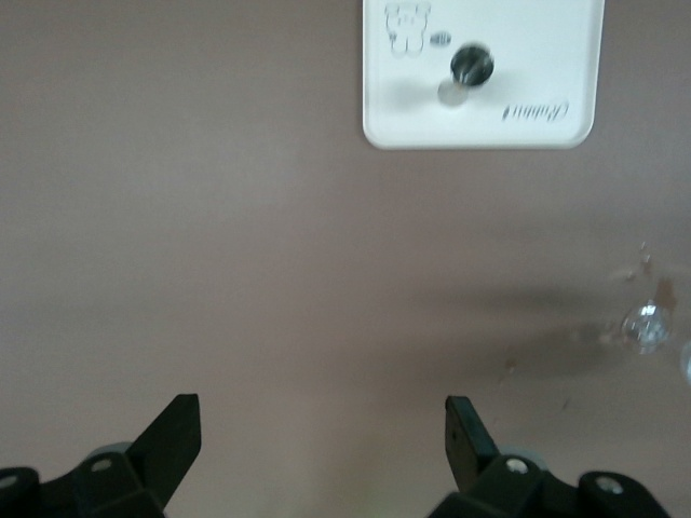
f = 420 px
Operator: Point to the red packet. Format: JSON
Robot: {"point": null}
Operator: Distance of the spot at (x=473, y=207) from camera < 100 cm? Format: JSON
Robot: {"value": true}
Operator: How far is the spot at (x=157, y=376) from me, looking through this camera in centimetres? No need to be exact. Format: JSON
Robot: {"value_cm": 66}
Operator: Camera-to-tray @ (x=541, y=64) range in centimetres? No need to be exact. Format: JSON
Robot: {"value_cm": 55}
